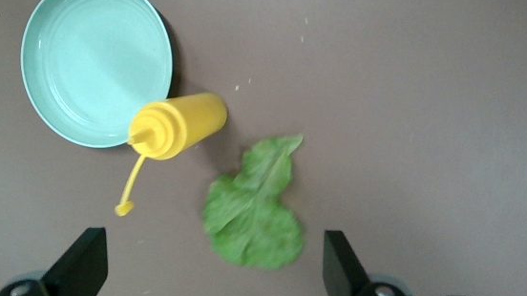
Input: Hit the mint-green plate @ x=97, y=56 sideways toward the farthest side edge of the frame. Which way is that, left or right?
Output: right
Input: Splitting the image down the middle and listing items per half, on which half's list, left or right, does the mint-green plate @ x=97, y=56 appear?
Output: left
